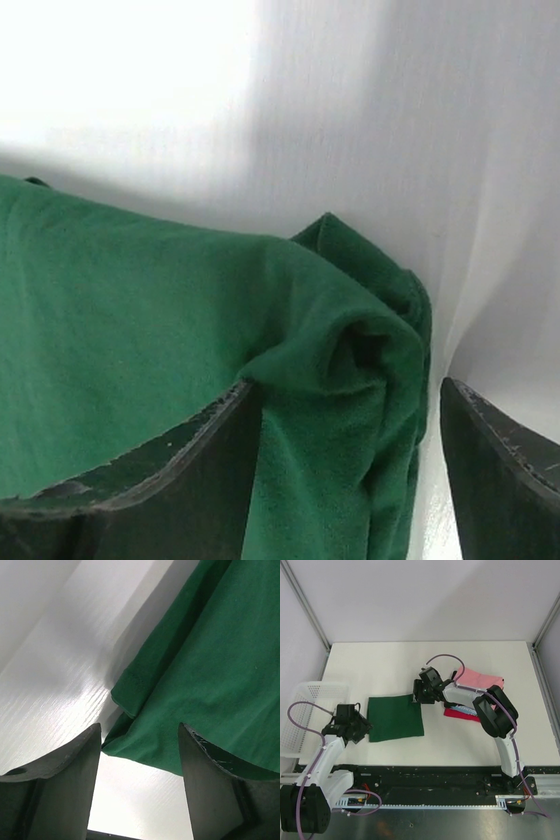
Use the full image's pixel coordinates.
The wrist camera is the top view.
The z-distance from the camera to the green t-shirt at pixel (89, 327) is 7.5 in.
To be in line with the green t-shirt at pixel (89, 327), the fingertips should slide 3.6 in left.
